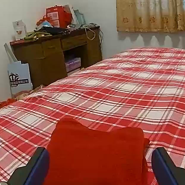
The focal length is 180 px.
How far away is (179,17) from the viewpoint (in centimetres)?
193.0

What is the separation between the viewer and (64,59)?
87.35 inches

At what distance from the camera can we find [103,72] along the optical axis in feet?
2.912

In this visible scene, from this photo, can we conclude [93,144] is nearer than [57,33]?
Yes

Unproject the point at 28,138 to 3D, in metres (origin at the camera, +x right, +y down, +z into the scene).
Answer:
(-0.167, 0.117, 0.447)

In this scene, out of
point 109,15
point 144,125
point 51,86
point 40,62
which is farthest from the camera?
point 109,15

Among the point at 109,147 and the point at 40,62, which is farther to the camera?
the point at 40,62

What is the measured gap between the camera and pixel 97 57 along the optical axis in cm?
275.9

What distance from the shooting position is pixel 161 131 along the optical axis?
0.399 m

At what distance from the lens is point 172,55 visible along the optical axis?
3.696 feet

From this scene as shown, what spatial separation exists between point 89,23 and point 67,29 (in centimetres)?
64.0

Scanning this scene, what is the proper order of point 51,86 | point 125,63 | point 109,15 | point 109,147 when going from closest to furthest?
point 109,147 < point 51,86 < point 125,63 < point 109,15

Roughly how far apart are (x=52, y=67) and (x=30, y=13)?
926 mm

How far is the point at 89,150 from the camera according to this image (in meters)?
0.330

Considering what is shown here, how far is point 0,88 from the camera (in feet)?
6.918

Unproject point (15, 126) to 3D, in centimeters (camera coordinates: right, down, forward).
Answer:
(-23.2, 10.1, 50.7)

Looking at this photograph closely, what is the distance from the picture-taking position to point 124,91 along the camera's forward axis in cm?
65.2

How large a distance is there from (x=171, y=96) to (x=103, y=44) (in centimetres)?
234.4

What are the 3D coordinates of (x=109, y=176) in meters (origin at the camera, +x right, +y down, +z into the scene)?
(0.026, 0.131, 0.263)

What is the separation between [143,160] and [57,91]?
522 millimetres

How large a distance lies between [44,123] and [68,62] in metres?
1.908

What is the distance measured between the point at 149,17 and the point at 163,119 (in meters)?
2.104
